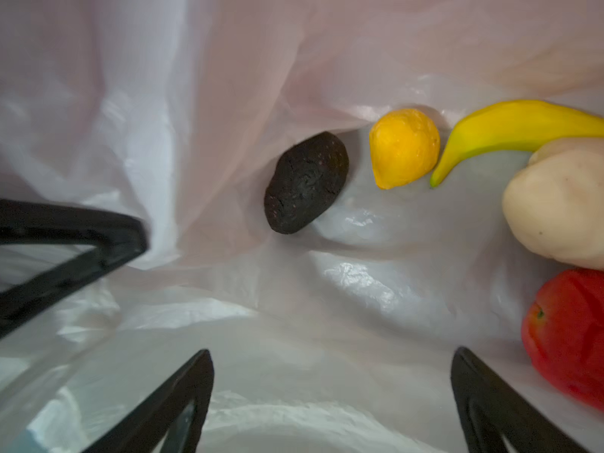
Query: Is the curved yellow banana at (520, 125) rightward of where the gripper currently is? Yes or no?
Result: Yes.
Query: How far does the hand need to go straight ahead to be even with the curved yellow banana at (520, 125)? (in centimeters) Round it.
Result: 12 cm.
